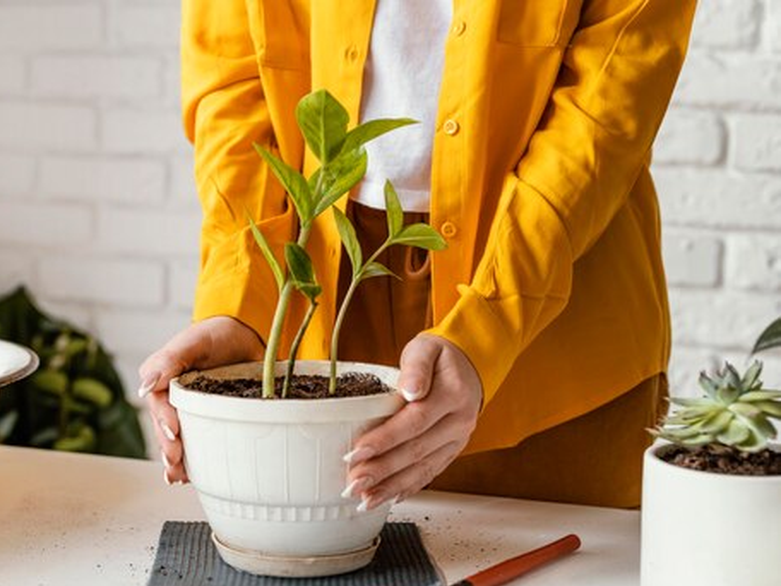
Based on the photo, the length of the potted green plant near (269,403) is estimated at 34 cm.
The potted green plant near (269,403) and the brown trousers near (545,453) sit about 53 cm from each other.
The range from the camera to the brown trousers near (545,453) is 195 cm.
